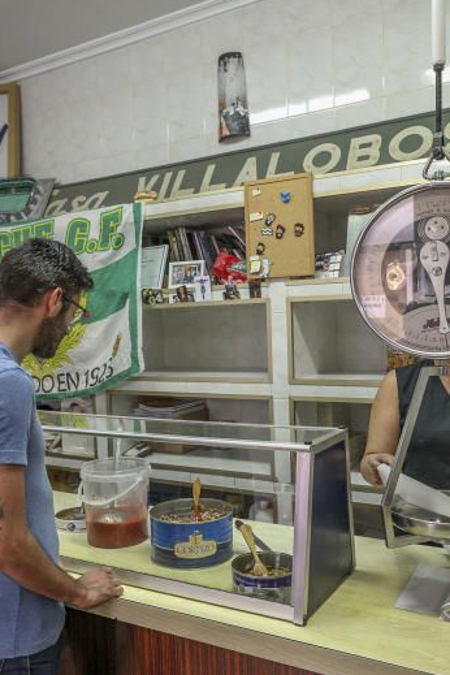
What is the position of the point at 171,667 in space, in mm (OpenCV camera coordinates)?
(-115, 703, 1379)

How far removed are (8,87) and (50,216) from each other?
3.39 ft

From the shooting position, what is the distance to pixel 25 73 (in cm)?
439

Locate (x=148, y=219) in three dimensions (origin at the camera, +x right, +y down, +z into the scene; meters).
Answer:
(-0.40, -0.63, 3.50)

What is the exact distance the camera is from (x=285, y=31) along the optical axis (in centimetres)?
347

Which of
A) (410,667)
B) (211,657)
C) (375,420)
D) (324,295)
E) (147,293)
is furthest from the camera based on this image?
(147,293)

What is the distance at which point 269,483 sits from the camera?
162cm

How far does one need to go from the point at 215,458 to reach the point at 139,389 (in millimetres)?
1922

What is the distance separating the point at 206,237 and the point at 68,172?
4.16 ft

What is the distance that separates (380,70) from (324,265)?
102 cm

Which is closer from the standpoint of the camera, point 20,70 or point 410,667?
point 410,667

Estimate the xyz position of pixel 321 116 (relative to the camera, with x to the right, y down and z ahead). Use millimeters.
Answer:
(495, -1128, 3373)

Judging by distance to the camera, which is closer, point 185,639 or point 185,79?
point 185,639

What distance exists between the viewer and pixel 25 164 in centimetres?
446

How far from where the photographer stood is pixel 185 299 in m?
3.36

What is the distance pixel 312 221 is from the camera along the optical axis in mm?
2967

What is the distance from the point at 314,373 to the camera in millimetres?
3153

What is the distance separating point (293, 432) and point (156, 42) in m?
3.20

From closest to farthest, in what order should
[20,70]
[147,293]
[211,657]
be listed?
[211,657], [147,293], [20,70]

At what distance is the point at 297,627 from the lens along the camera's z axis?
1.24 meters

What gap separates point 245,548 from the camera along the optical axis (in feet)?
5.09

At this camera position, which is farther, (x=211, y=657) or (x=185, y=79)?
(x=185, y=79)

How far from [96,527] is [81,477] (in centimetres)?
14
